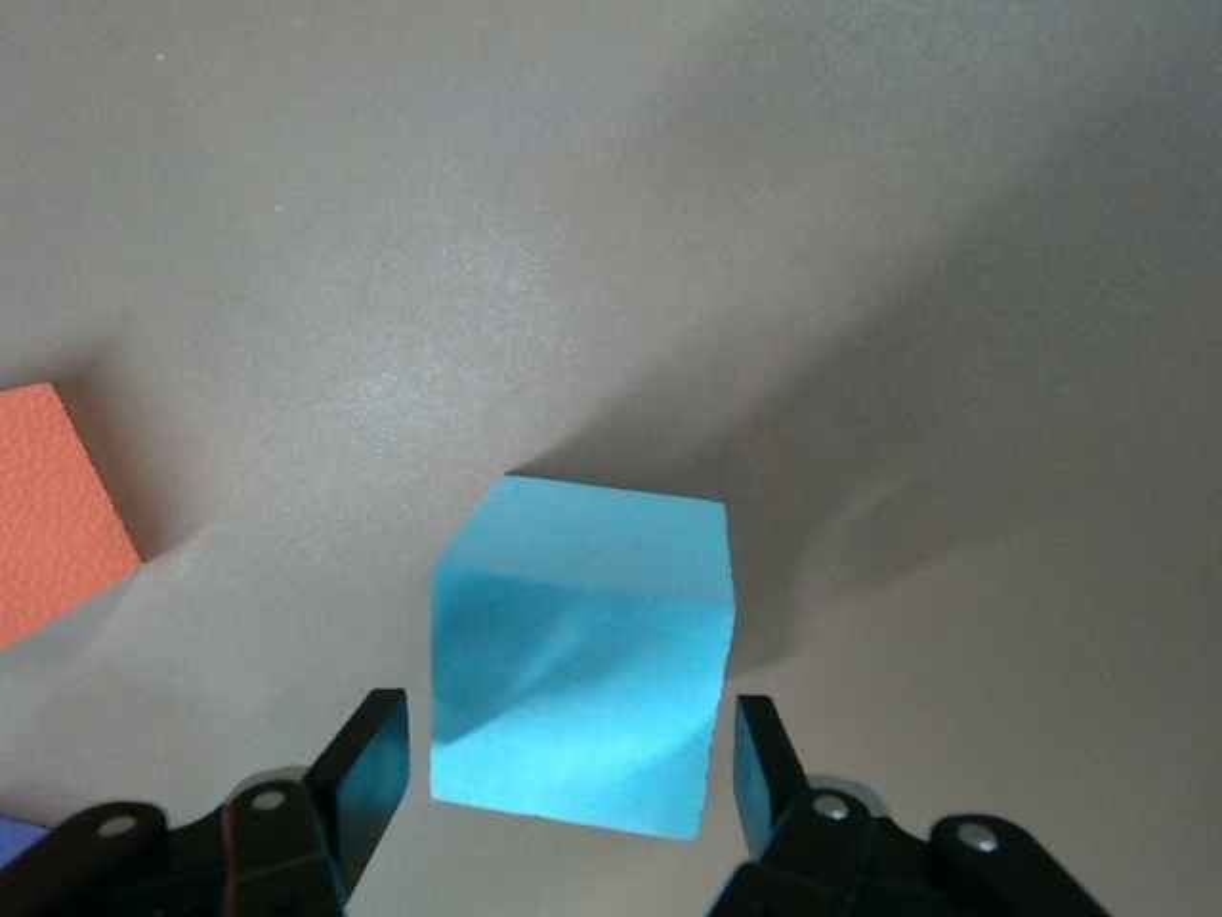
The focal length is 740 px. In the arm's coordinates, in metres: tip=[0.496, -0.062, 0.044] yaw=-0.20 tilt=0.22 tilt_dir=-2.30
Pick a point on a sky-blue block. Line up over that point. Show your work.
Sky-blue block: pixel (583, 600)
Where the gripper would land: (570, 746)
Offset right in the image: about 0.005 m
Offset up in the image: about 0.040 m
Image right, in the arm's axes = (cos(yaw), sin(yaw)) = (cos(-0.20), sin(-0.20)) = (0.980, -0.199)
Image up, in the arm's axes = (-sin(yaw), cos(yaw)) = (0.199, 0.980)
Move = offset right * image right + offset up * image up = 0.005 * (0.980, -0.199) + 0.040 * (0.199, 0.980) = (0.013, 0.038) m
New position = tip + move = (0.496, -0.062) + (0.013, 0.038) = (0.509, -0.024) m
Length of the move = sqrt(0.013^2 + 0.038^2) = 0.040 m
Lined up to begin with (within 0.02 m)? 0.040 >= 0.02, so no
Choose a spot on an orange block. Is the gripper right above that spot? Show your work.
Orange block: pixel (65, 545)
Where the gripper would land: (570, 746)
Offset right in the image: about -0.145 m
Offset up in the image: about 0.032 m
Image right, in the arm's axes = (cos(yaw), sin(yaw)) = (cos(-0.20), sin(-0.20)) = (0.980, -0.199)
Image up, in the arm's axes = (-sin(yaw), cos(yaw)) = (0.199, 0.980)
Move = offset right * image right + offset up * image up = -0.145 * (0.980, -0.199) + 0.032 * (0.199, 0.980) = (-0.136, 0.060) m
New position = tip + move = (0.496, -0.062) + (-0.136, 0.060) = (0.360, -0.002) m
Length of the move = sqrt((-0.136)^2 + 0.060^2) = 0.149 m
Lined up (within 0.02 m)? 0.149 >= 0.02, so no
